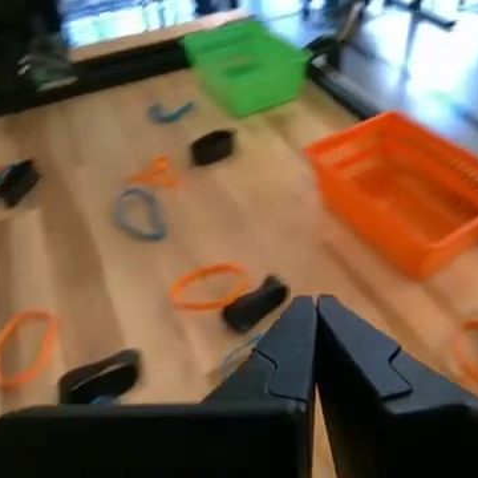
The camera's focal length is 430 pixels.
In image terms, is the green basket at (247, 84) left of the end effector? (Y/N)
Y.

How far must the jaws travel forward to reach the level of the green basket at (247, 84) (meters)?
0.433

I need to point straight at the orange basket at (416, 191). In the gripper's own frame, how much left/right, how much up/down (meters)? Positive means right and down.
0.122, 0.047

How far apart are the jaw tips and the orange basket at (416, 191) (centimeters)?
33.4

